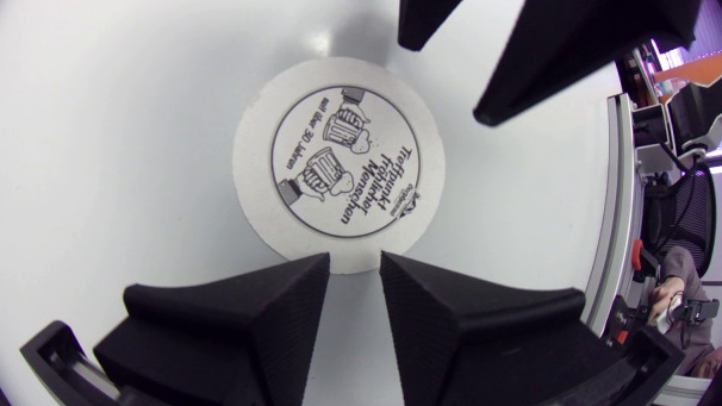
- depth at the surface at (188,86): 9.8 cm
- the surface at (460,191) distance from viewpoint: 14.2 cm
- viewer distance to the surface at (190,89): 9.8 cm
